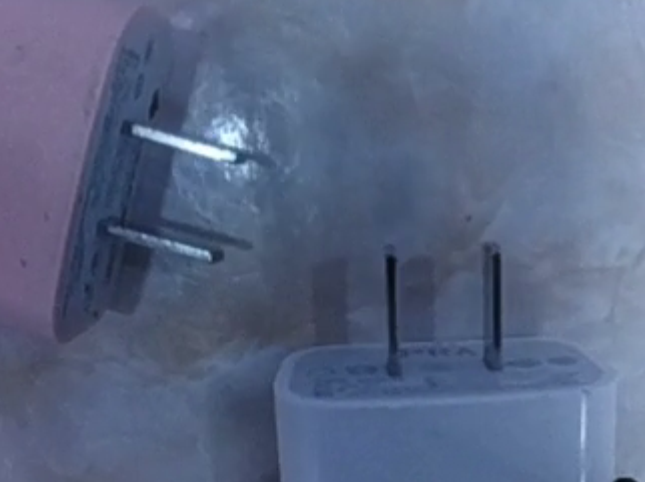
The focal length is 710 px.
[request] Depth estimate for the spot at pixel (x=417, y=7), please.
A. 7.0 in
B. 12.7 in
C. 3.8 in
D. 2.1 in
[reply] C
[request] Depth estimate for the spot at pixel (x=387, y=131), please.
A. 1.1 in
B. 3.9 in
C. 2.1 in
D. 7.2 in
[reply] B
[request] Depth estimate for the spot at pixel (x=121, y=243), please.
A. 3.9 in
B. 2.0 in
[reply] A
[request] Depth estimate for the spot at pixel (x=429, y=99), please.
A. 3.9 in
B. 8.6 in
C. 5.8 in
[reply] A
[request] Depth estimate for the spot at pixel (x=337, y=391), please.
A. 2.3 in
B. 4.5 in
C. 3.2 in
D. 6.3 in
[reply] C
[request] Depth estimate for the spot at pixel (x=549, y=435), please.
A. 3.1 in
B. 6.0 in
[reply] A
